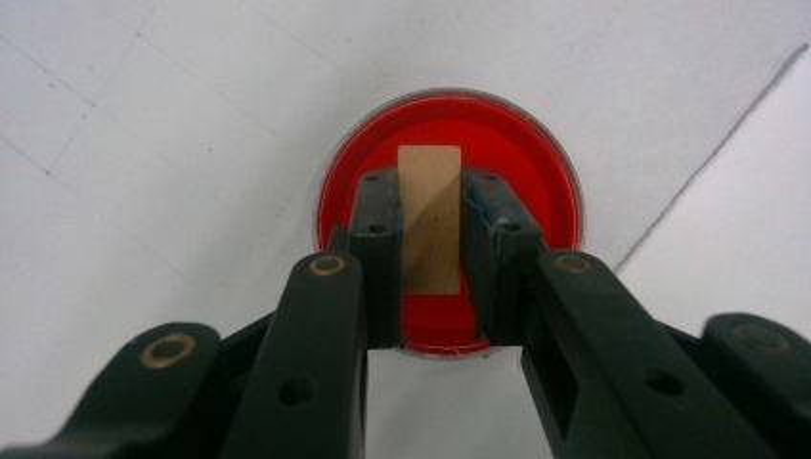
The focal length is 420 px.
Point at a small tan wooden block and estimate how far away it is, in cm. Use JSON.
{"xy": [429, 165], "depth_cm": 10.0}
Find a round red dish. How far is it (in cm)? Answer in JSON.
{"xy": [448, 117], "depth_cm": 12.2}
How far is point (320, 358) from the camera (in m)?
0.06
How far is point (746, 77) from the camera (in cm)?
12.4
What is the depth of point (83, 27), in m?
0.15
